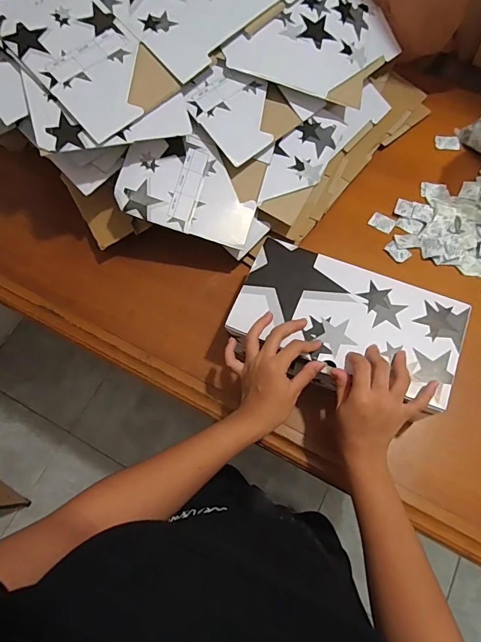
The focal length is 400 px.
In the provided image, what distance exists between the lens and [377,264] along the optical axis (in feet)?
2.14

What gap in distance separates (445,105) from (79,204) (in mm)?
704

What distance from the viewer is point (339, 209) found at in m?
0.69

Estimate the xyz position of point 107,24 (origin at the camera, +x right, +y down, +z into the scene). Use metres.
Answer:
(-0.183, -0.407, 0.556)

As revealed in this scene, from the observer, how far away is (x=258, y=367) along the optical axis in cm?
47.6

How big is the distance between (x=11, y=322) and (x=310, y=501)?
119.0 cm

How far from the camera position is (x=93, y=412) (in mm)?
1389

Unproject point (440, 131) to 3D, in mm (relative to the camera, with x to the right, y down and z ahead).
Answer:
(370, -352, 750)

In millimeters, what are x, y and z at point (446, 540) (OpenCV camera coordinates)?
(262, 278, 512)

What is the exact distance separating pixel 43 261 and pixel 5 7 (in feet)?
1.15

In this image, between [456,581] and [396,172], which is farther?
[456,581]

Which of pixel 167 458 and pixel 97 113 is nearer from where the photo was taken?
pixel 167 458

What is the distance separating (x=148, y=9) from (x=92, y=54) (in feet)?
0.36

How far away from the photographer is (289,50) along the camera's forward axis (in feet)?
2.02

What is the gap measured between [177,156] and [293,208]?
0.19m

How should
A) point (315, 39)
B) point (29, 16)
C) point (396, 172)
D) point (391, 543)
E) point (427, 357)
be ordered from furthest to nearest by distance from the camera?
point (396, 172) > point (315, 39) > point (29, 16) > point (427, 357) > point (391, 543)

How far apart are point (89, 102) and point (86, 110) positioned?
1.3 centimetres

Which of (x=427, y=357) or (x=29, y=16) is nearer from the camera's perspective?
(x=427, y=357)

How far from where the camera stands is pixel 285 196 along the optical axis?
628 millimetres

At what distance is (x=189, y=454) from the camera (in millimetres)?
418

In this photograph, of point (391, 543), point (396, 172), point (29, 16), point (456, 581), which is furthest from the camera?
point (456, 581)

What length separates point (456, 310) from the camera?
51.0 cm

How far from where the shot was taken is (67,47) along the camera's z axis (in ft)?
1.76
